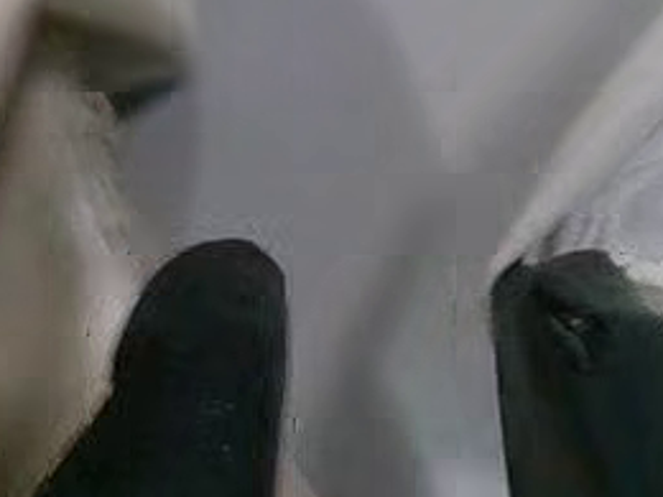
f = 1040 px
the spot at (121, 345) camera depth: 0.078 m.
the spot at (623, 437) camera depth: 0.069 m.
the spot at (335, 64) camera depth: 0.182 m.
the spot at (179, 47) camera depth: 0.178 m.
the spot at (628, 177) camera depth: 0.127 m.
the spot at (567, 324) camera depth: 0.081 m.
